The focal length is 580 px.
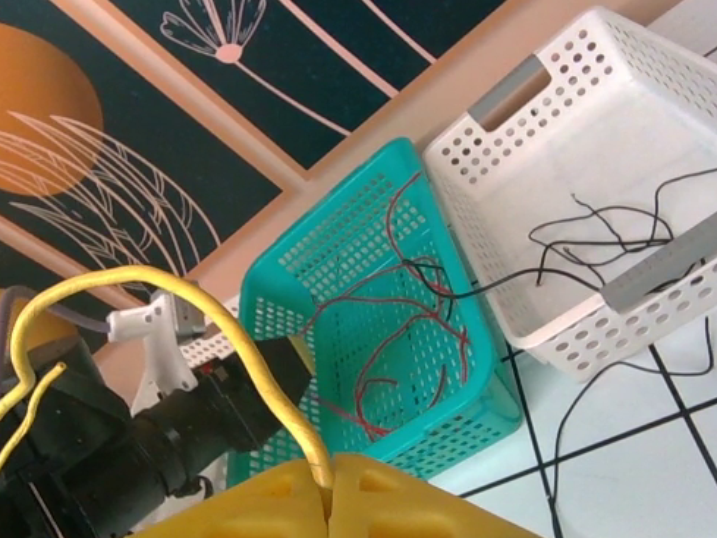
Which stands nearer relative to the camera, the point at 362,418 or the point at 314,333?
the point at 362,418

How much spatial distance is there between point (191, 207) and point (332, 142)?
0.209 metres

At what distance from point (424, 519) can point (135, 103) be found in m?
0.681

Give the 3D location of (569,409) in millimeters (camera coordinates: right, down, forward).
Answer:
(152, 102, 427)

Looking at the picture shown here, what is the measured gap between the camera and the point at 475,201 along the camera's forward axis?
2.044 ft

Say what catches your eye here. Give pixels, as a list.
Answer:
- thin limp yellow cable (141, 277)

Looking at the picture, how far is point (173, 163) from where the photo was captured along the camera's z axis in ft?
2.333

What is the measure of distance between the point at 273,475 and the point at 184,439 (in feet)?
1.011

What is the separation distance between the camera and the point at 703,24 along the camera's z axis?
0.555 metres

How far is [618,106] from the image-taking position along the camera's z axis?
566 mm

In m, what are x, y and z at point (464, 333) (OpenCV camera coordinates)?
(0.096, 0.059, 0.538)

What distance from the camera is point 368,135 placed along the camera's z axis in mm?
698

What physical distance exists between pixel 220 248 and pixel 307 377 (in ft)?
1.404

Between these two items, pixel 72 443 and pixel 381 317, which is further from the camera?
pixel 381 317

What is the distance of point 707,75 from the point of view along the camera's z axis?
417mm

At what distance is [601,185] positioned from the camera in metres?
0.524

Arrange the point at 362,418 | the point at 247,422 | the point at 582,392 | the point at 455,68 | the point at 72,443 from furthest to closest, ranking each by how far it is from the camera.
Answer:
the point at 455,68
the point at 362,418
the point at 582,392
the point at 247,422
the point at 72,443

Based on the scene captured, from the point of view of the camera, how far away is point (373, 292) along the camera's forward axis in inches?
26.57
